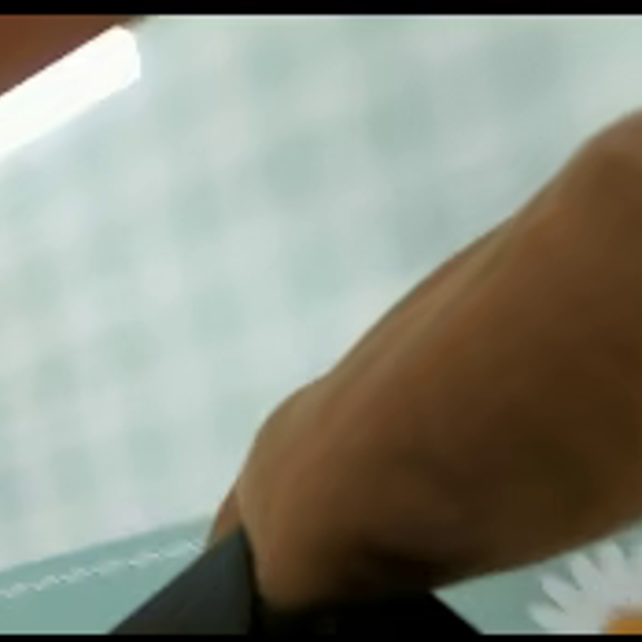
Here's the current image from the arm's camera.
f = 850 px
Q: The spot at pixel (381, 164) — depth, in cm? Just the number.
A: 54.1
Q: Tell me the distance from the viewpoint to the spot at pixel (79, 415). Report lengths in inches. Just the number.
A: 25.4
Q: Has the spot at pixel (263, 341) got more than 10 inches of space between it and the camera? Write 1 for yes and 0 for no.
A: 1
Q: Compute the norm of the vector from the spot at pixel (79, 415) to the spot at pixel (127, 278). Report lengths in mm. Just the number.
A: 115
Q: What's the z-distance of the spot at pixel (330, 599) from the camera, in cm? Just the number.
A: 18.5
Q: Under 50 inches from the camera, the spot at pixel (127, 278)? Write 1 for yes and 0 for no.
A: 1
